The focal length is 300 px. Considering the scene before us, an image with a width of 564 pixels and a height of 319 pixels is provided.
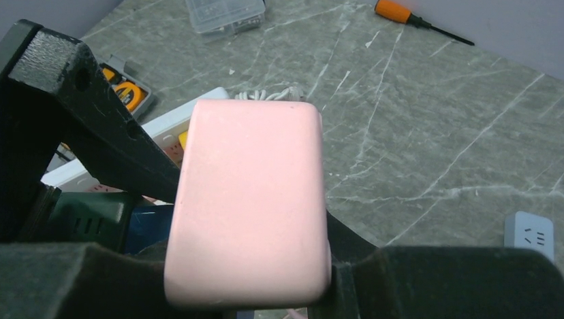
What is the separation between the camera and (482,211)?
40.4 centimetres

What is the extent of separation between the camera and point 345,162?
0.448 metres

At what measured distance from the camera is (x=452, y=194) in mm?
416

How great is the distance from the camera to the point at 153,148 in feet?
0.447

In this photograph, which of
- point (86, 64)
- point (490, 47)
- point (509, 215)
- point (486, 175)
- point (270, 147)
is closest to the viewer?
point (270, 147)

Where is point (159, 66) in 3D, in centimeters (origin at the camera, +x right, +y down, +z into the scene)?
(-23.0, -17.3, 55.1)

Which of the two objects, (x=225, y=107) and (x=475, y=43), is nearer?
(x=225, y=107)

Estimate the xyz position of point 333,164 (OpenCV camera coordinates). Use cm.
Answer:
(7.8, 0.8, 44.8)

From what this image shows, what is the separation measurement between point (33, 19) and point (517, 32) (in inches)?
32.84

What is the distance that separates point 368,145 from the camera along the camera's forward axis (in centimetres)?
45.6

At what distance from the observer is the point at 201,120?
0.224 feet

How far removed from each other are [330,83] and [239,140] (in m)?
0.467

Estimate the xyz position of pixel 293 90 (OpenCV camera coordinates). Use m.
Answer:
(0.019, -0.116, 0.499)

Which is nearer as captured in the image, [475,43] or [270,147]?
[270,147]

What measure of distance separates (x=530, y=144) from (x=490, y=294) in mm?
536

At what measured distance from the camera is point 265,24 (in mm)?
570

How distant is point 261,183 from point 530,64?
2.023ft

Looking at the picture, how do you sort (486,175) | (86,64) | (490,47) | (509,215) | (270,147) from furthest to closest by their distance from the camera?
(490,47) → (486,175) → (509,215) → (86,64) → (270,147)

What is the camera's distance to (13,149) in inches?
3.76

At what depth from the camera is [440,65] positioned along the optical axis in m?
0.502

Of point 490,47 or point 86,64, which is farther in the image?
point 490,47

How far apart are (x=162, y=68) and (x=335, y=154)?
0.357 m
